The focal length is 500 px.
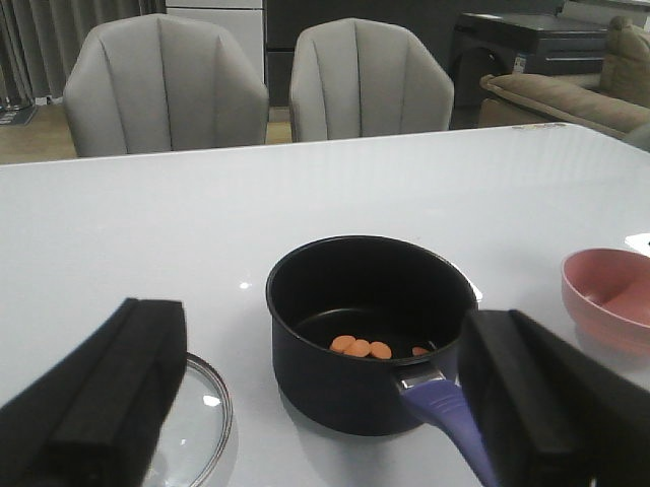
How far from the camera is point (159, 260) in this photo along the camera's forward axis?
575 millimetres

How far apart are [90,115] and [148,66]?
0.621 feet

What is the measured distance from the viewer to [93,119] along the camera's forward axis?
42.91 inches

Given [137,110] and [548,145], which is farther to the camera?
[137,110]

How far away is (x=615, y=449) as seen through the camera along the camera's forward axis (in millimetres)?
69

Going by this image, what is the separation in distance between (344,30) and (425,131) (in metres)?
0.339

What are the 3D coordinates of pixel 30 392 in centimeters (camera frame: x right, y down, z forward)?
(-4.4, 2.6, 7.6)

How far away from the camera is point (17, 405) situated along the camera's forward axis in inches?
2.88

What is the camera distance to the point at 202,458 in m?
0.363

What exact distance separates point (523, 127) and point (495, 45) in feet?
3.188

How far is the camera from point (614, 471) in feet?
0.230

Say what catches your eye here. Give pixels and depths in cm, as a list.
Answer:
- ham (361,348): 45.4 cm

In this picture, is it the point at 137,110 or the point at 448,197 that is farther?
the point at 137,110

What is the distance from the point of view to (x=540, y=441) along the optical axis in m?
0.075

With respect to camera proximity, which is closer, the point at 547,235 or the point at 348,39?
the point at 547,235

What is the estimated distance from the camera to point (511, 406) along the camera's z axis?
0.083 metres

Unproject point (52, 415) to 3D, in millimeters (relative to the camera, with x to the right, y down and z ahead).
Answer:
(-39, 28, 72)

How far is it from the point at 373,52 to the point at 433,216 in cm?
77.1
